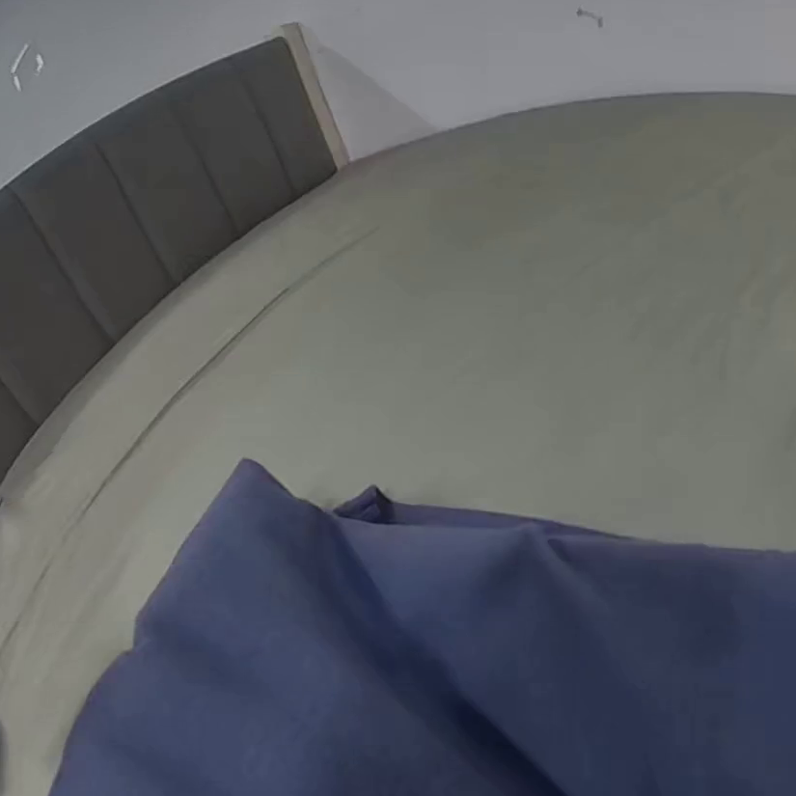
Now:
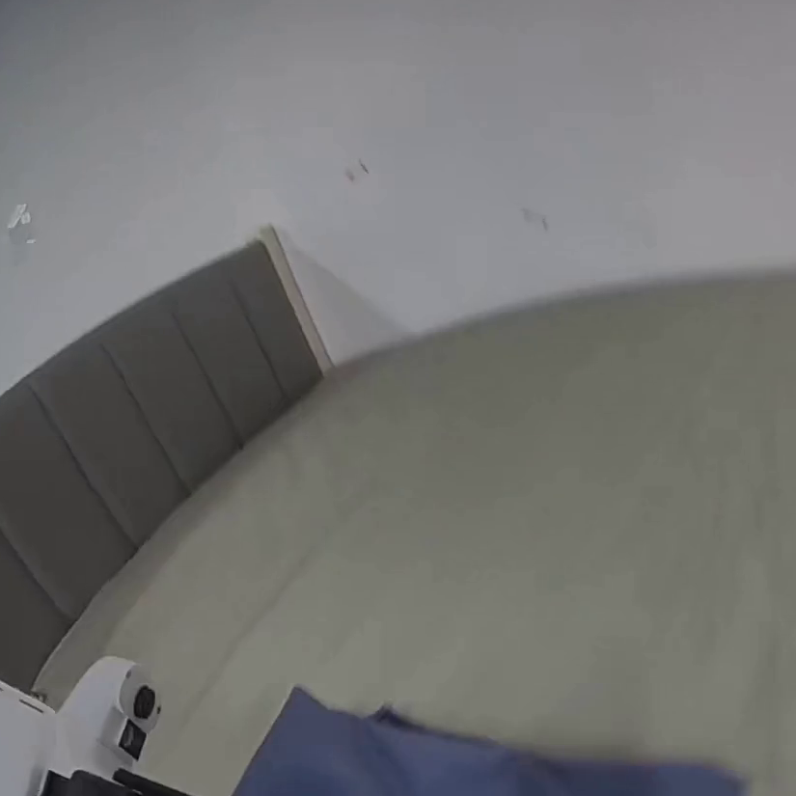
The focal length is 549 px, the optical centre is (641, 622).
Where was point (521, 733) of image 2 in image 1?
[442, 477]
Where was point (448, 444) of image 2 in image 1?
[448, 204]
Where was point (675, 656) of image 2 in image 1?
[672, 396]
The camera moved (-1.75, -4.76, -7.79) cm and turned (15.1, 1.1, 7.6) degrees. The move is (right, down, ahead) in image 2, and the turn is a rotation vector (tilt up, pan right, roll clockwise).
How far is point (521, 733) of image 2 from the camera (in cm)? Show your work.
Match in image 1: (442, 477)
Lens distortion: too large to triangulate
Depth ~ 26.4 cm
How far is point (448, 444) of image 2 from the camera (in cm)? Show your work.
Match in image 1: (448, 204)
Lens distortion: too large to triangulate
Depth ~ 52.4 cm
